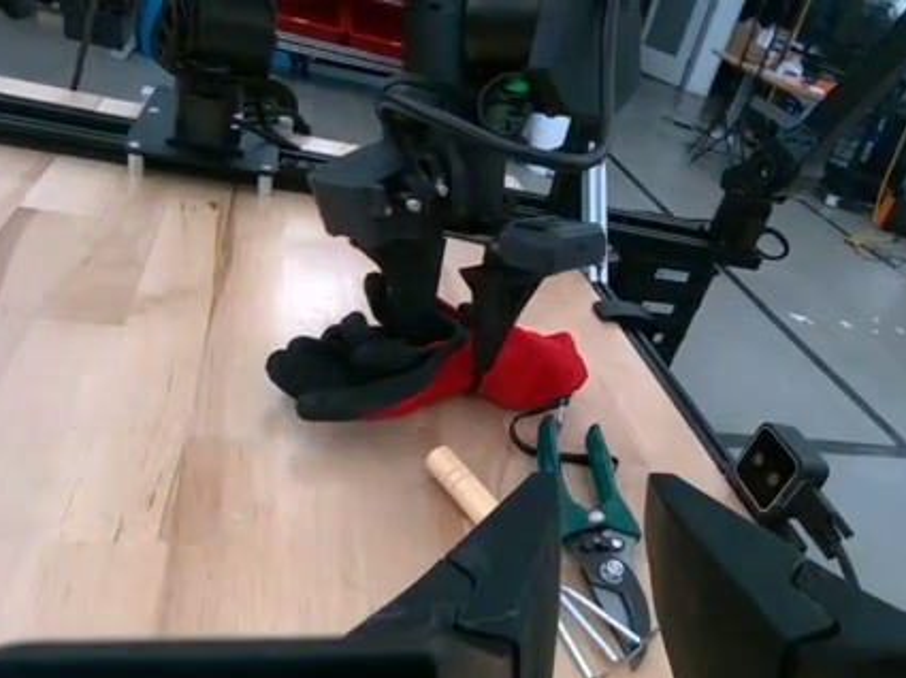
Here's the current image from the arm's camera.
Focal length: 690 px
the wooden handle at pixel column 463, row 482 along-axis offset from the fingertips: 23.7 centimetres.
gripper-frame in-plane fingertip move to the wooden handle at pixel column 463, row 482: 5.4 centimetres to the left / 11.9 centimetres down.
